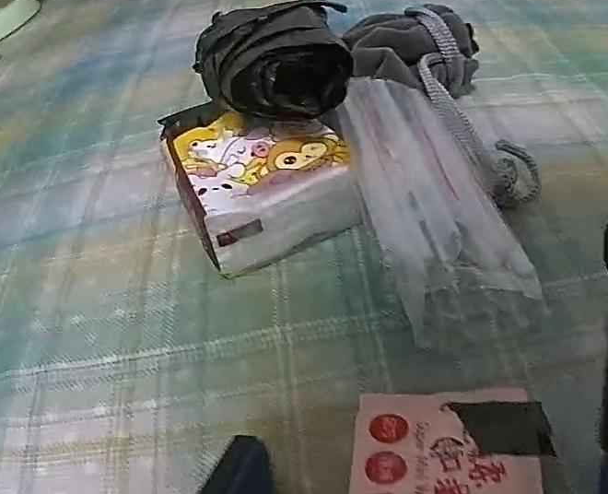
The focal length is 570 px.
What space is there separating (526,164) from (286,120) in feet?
0.26

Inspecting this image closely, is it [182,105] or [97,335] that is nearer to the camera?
[97,335]

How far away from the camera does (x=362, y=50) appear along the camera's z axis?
0.21 m

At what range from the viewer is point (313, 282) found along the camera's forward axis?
16.4cm

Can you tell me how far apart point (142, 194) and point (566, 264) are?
15.4 cm

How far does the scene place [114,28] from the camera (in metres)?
0.40

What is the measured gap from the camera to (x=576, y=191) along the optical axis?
0.18 m

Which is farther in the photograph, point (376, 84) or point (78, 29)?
point (78, 29)

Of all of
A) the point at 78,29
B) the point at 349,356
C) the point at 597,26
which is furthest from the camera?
the point at 78,29

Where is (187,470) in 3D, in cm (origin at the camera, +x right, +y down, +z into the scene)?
(-2.9, 5.1, 12.6)

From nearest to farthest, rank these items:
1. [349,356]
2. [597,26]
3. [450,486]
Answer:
[450,486], [349,356], [597,26]

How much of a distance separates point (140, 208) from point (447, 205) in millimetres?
116

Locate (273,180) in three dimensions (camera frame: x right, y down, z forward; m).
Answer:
(-0.009, -0.019, 0.166)

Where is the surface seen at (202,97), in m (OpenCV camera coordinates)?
(-0.052, -0.073, 0.270)

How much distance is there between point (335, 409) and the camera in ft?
0.43

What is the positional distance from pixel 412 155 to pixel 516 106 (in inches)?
3.52

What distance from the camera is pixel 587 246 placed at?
0.516ft

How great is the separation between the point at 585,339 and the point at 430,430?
2.03 inches

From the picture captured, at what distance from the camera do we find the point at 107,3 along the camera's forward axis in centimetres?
46.6

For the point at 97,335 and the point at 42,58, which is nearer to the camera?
the point at 97,335

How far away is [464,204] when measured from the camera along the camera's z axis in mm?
149

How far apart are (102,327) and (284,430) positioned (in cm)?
7.0

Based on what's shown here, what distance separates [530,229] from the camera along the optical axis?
0.17 m
